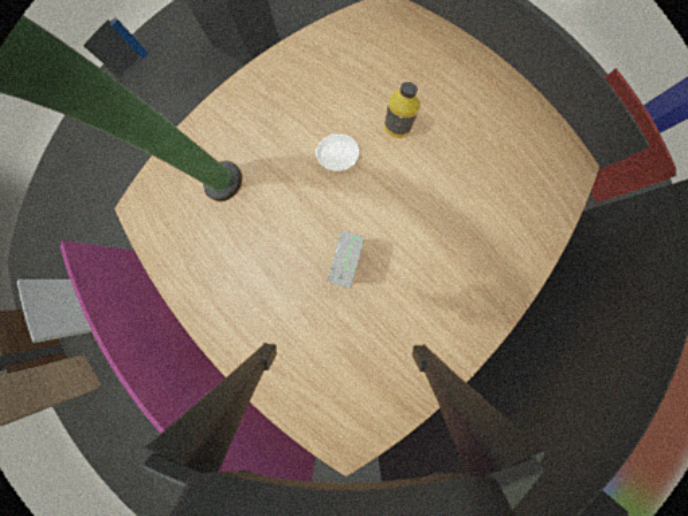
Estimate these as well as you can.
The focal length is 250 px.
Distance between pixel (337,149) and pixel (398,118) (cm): 13.7
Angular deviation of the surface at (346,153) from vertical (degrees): 89
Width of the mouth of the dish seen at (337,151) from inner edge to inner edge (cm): 8.0
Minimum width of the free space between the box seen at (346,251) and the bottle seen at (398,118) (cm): 24.2
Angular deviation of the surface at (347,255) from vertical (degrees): 90
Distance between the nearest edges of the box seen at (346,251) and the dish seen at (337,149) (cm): 13.5
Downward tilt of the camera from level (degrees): 86
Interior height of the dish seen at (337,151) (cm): 1.4
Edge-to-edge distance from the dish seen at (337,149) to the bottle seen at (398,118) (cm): 7.5
